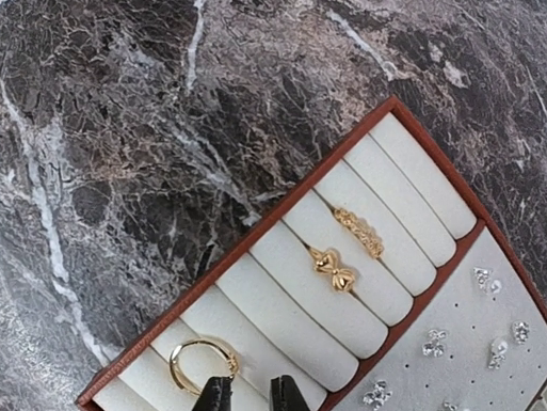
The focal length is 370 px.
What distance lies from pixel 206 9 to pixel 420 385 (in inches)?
6.83

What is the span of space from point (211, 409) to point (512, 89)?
0.663ft

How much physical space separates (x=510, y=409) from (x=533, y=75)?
0.178 meters

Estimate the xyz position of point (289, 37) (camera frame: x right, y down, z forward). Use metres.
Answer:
(0.008, -0.071, 0.144)

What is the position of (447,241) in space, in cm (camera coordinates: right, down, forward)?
(6.5, 1.3, 12.5)

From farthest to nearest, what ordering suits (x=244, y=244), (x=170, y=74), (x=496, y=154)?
(x=496, y=154), (x=170, y=74), (x=244, y=244)

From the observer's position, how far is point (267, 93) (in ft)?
0.461

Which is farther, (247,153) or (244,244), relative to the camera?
(247,153)

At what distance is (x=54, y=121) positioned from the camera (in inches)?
4.96

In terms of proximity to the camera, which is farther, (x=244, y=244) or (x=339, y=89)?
(x=339, y=89)

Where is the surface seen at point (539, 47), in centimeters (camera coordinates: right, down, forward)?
(16.7, -9.7, 17.3)

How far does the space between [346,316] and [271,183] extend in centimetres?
5.6

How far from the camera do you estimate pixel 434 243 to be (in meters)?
0.124

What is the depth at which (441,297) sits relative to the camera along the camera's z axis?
0.121 metres

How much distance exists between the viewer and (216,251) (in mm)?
133

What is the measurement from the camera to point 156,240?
0.424 feet

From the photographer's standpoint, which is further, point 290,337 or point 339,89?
point 339,89

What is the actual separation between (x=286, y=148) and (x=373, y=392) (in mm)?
96

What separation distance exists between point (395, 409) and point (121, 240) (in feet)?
0.391

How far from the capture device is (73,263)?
12.3 cm

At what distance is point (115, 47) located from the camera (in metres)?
0.132

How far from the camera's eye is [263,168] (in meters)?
0.138

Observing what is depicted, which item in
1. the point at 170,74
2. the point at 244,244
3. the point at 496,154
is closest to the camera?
the point at 244,244
